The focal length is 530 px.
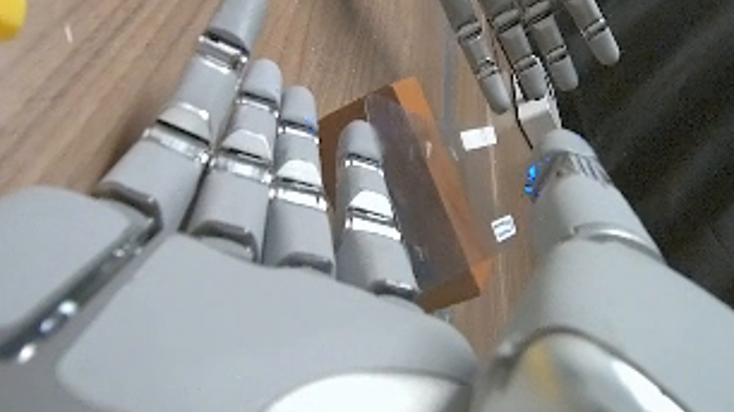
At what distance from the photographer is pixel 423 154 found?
9.61 inches

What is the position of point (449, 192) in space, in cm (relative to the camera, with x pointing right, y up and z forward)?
(3.9, 0.7, 25.4)

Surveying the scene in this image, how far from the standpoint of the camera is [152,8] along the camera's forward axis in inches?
7.74

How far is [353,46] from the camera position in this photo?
350 mm

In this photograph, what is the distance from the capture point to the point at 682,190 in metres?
0.630

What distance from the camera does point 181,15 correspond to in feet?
0.688

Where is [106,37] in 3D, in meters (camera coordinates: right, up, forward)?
(-0.087, 0.053, 0.174)

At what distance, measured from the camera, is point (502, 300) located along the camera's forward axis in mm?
443

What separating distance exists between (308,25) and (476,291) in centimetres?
16.6

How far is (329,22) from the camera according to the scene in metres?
0.328

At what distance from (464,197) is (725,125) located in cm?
54.1

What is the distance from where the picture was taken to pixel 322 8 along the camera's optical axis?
32.6cm

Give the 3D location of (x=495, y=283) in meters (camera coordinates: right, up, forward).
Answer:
(0.104, -0.057, 0.442)

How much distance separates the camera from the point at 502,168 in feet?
1.932
